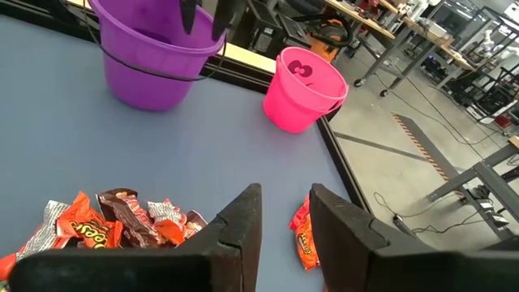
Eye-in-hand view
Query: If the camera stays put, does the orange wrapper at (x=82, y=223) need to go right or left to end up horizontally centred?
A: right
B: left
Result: A
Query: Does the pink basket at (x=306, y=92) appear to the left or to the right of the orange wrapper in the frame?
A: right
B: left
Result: A
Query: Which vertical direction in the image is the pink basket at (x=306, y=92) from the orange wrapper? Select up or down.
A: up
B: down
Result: A
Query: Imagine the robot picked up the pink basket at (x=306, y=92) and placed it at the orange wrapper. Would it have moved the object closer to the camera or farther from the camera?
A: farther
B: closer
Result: B
